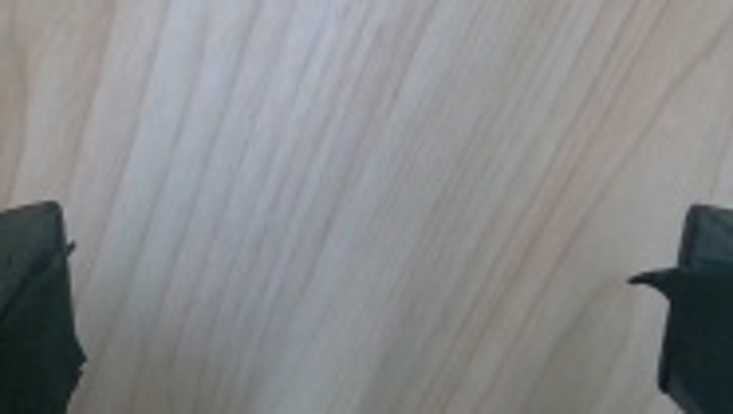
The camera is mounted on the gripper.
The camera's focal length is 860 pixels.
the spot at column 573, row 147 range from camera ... 0.149m
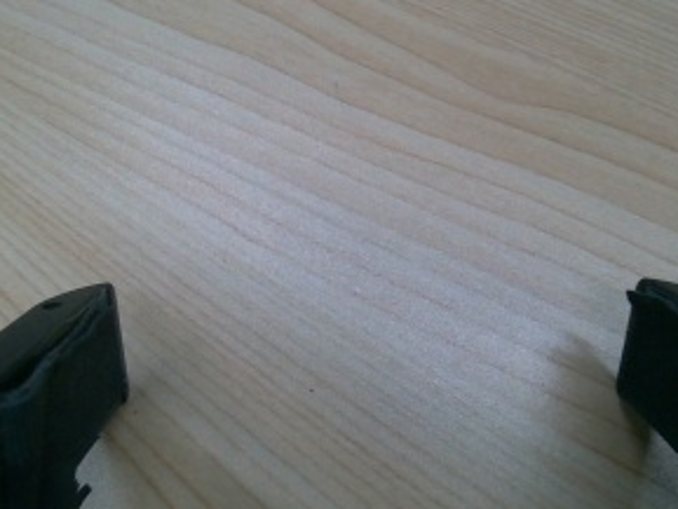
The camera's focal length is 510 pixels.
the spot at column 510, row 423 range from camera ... 0.098m
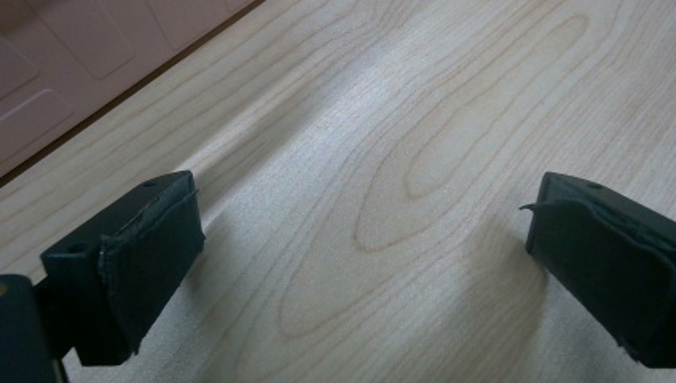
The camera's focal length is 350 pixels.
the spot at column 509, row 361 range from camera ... 0.088m
